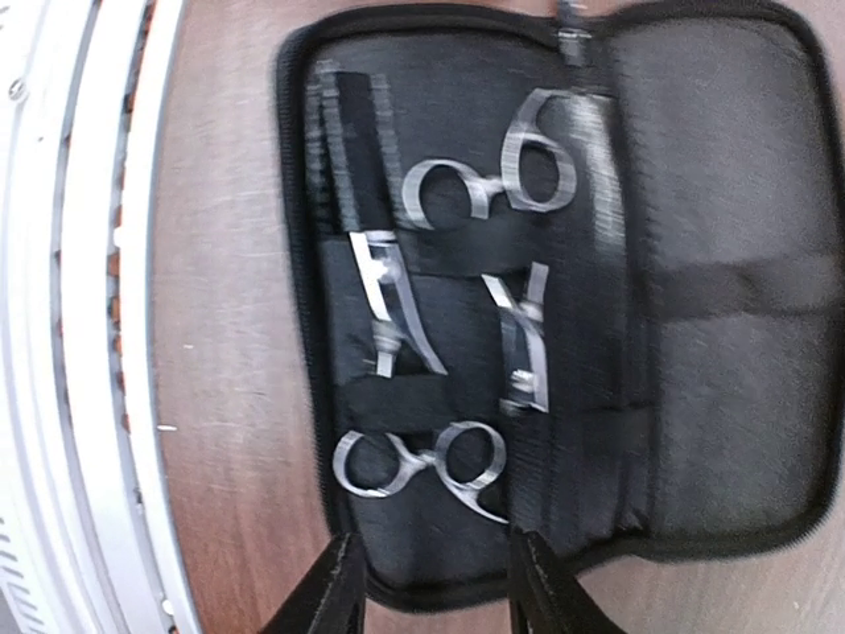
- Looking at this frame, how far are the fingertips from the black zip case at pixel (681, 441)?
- Approximately 111 millimeters.
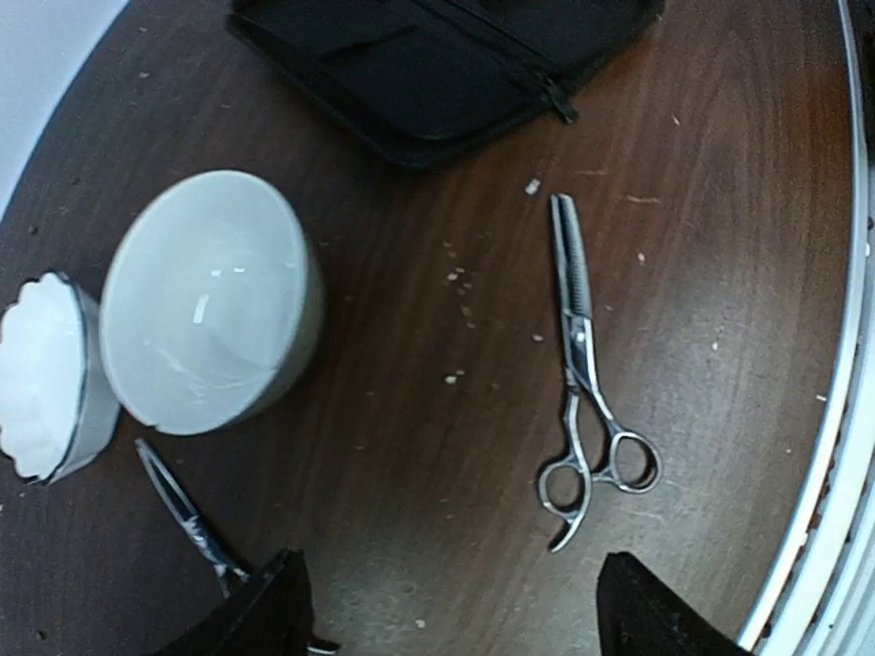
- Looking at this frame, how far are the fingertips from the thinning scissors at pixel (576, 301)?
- Approximately 145 millimeters.
